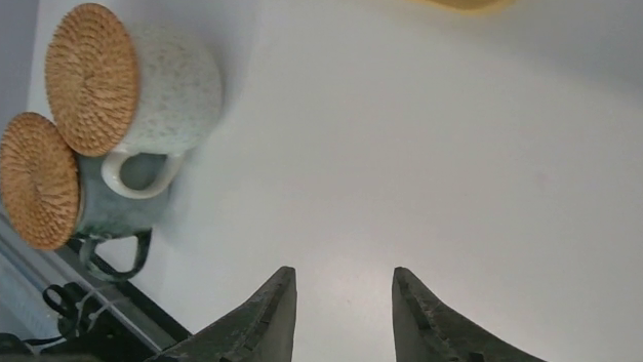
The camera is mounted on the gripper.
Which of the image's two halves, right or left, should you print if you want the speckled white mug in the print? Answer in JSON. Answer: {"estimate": "left"}
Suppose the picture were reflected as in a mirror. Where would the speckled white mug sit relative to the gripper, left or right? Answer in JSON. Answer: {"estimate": "right"}
